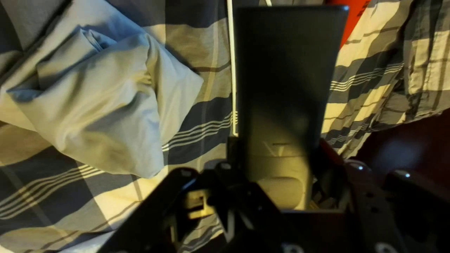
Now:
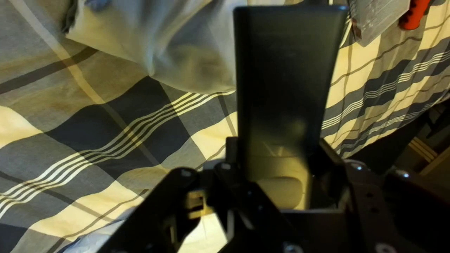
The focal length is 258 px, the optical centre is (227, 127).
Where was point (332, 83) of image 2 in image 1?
hidden
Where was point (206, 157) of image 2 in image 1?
[107, 218]
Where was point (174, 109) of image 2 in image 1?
[80, 172]
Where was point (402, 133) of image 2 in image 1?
hidden
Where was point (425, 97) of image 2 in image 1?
hidden
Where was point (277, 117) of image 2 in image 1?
moved
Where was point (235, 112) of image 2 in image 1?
[143, 177]
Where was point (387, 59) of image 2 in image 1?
hidden
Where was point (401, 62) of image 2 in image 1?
hidden
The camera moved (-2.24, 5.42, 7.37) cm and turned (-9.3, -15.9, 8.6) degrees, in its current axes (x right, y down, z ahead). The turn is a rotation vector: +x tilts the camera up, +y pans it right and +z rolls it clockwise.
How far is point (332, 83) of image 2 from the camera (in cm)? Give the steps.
Match in image 1: hidden, so can't triangulate
Estimated depth ≈ 56.9 cm
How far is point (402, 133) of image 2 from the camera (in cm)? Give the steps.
Match in image 1: hidden, so can't triangulate
Estimated depth ≈ 163.1 cm
